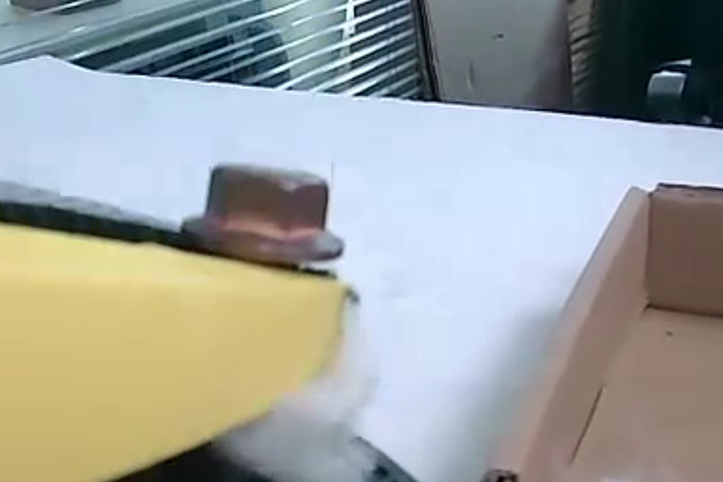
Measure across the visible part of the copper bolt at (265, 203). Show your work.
Real size ≈ 1.2 cm
Opposite edges: (259, 260), (270, 170)
Apparent size = √((270 - 259)² + (260 - 170)²) = 91 px
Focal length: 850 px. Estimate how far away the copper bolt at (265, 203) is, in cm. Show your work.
Depth = focal length × real size / apparent size = 850 × 1.2 / 91 = 11.2 cm
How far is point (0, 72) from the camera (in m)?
0.635
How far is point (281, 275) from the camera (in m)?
0.108
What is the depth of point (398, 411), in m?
0.246
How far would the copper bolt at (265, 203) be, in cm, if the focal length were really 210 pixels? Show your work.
Depth = focal length × real size / apparent size = 210 × 1.2 / 91 = 2.8 cm
